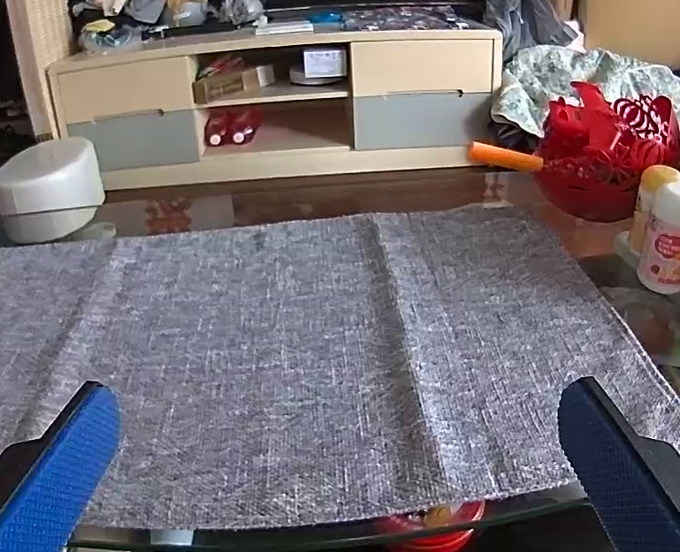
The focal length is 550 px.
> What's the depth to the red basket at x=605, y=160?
approximately 546 millimeters
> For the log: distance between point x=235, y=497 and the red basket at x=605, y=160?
approximately 501 millimeters
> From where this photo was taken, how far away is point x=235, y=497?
approximately 334 millimeters
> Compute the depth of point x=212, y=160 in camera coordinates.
approximately 1747 millimeters
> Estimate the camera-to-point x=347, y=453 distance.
approximately 364 millimeters
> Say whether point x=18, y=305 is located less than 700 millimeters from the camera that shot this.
yes
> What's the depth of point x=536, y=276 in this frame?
approximately 536 millimeters
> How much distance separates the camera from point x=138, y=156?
approximately 1715 millimeters
